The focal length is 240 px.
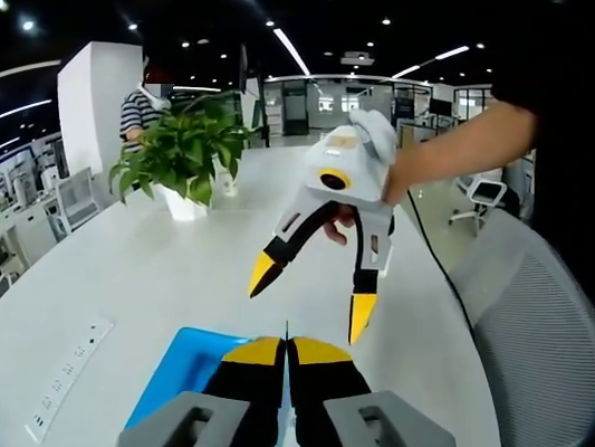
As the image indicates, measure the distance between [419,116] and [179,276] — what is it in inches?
238.94

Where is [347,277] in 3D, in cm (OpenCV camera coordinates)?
(8.8, 9.3, 39.6)

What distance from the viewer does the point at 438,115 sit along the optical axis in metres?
4.124

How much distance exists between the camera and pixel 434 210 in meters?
2.351

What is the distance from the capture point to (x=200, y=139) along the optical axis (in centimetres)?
48.8

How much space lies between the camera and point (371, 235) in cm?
21.6

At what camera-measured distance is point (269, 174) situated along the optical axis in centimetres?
101.2

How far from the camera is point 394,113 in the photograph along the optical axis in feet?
17.434

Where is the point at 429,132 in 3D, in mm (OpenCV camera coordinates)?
(2969, -2046, 4422)

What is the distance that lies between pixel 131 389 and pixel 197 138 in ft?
1.655

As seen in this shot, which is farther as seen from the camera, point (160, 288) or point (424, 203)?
point (424, 203)

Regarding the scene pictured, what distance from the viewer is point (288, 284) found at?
0.389 meters

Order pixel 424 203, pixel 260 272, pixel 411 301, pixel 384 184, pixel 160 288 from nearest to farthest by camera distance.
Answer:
pixel 384 184 < pixel 260 272 < pixel 411 301 < pixel 160 288 < pixel 424 203

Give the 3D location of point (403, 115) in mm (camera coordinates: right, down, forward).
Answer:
(2766, -2788, 5221)

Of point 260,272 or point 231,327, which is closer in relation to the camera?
point 260,272

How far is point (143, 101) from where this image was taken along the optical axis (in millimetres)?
1022

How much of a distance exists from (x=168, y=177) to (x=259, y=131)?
1.569 metres

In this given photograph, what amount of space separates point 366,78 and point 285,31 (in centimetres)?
279.7

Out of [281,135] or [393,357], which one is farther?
[281,135]

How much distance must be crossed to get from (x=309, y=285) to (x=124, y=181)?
481mm

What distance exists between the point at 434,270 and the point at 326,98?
613.4 cm

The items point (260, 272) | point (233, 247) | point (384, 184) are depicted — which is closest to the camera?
point (384, 184)

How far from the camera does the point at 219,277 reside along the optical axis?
0.409 meters
